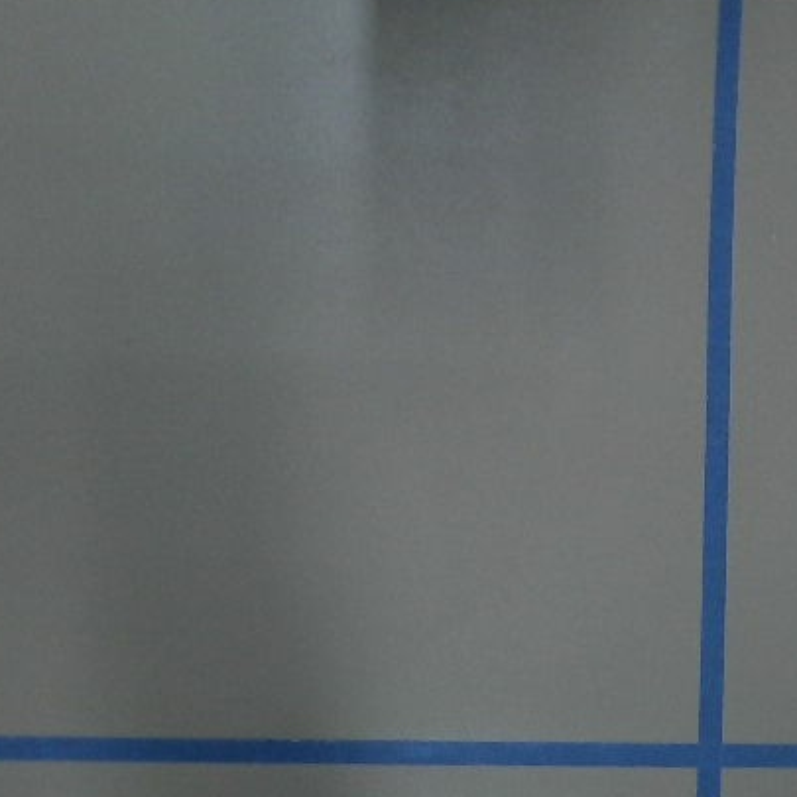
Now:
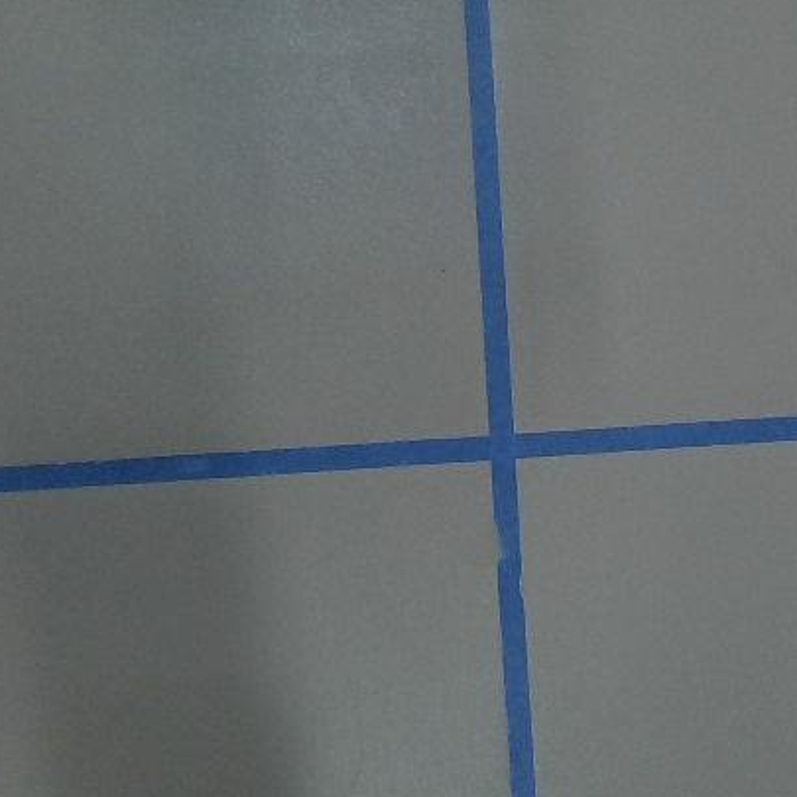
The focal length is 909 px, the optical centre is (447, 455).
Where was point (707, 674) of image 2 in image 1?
out of view
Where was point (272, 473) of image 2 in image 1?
[491, 764]
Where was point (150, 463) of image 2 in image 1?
[378, 746]
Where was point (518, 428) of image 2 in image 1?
[726, 738]
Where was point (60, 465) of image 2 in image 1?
[294, 741]
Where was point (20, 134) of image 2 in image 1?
[286, 426]
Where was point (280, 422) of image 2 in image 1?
[502, 715]
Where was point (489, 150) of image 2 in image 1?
[720, 471]
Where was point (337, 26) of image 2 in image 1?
[588, 344]
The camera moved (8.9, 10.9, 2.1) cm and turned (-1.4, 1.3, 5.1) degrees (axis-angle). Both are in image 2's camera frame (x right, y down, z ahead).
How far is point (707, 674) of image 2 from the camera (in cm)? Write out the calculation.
Match in image 1: out of view, so can't triangulate
Estimated depth ≈ 36.9 cm
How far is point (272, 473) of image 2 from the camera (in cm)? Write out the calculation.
Match in image 1: (491, 764)
Lens distortion: small
Without the rotation = (491, 764) rotated by (1.4, -1.3, -5.1) degrees = (496, 735)
Disparity in y = 735 - 473 = 262 px
Pixels from centre = 735 - 455 = 280 px
Depth = (focal length * move down - pixels from centre * move ahead) / disparity = (909 * 10.9 - 280 * 2.1) / 262 = (9908.1 - 588) / 262 = 9320.1 / 262 = 35.6 cm
